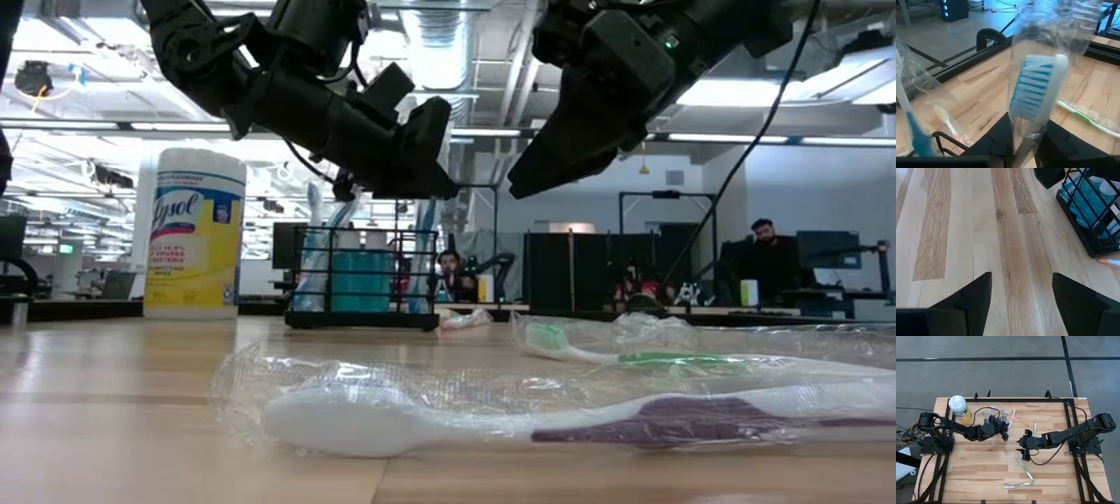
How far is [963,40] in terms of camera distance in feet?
8.768

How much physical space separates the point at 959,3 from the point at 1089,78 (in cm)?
341.8

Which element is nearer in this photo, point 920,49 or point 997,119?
point 997,119

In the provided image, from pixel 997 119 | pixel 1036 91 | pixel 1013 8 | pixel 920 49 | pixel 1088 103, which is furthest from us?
pixel 1013 8

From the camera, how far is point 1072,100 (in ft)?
1.132

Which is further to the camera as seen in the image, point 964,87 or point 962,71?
point 962,71

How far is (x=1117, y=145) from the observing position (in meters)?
0.265

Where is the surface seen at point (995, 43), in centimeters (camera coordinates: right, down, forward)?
(-3.5, -11.5, 51.7)

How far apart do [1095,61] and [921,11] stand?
4.024 m

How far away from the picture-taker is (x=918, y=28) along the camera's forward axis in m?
3.049

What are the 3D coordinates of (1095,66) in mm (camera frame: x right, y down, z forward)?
(223, -44, 457)

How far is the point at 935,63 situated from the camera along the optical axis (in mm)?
2108

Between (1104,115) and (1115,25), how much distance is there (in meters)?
2.757

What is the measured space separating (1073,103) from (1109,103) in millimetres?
70

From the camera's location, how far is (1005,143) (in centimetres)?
6.6

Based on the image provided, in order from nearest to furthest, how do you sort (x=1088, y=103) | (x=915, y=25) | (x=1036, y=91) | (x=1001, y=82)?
1. (x=1036, y=91)
2. (x=1088, y=103)
3. (x=1001, y=82)
4. (x=915, y=25)

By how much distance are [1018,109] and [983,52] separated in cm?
40.5

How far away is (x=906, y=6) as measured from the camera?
10.208ft

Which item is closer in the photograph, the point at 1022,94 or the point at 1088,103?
the point at 1022,94

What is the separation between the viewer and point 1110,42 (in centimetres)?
57.7

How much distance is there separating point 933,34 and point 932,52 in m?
0.680

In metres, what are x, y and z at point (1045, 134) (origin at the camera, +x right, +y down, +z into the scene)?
(0.016, 0.021, 0.076)

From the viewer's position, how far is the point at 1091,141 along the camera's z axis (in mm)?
269
